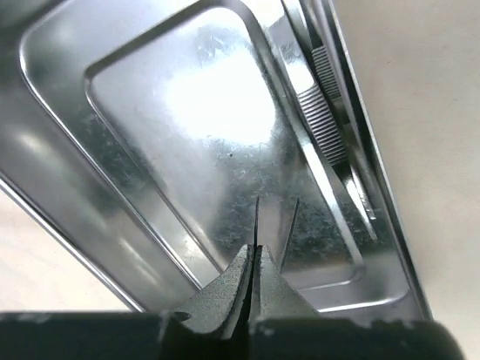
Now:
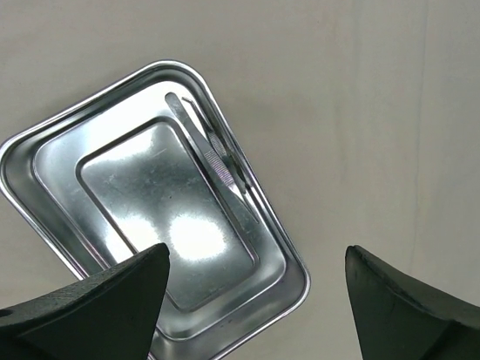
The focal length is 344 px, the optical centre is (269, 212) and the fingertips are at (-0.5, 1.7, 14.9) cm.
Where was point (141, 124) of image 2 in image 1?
[188, 6]
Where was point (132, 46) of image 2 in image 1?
out of view
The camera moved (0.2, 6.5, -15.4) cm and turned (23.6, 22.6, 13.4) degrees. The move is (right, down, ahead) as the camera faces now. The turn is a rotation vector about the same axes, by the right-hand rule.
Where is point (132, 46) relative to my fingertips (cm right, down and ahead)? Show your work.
Same point in image 1: out of view, so can't triangulate
Estimated depth ≈ 26.9 cm
Right of the camera ≈ -10.9 cm
Down from the camera ≈ -13.1 cm
Offset = (right, down, depth) - fingertips = (-10.9, -13.1, 26.9) - (-0.5, 1.7, 14.9) = (-10.4, -14.8, 12.0) cm
Between the fingers? no
